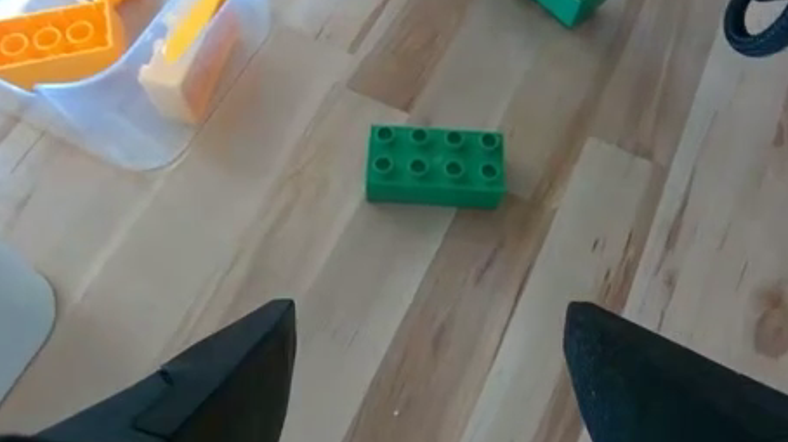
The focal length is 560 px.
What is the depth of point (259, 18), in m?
0.297
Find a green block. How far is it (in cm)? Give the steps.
Position in the image: (433, 167)
Edge pixels: (368, 162), (504, 170)
Apparent size = √((504 - 368)² + (170 - 162)²) = 136 px
Actual size ≈ 6.2 cm
Distance = focal length · actual size / apparent size = 560 · 6.2 / 136 = 25.5 cm
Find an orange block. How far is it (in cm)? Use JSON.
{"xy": [56, 45], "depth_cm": 27.8}
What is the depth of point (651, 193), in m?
0.280
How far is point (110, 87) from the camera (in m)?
0.211
